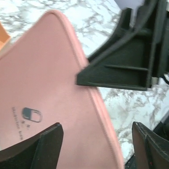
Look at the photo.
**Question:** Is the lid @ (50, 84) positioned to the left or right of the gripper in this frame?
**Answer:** left

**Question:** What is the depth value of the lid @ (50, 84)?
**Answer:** 22.5 centimeters

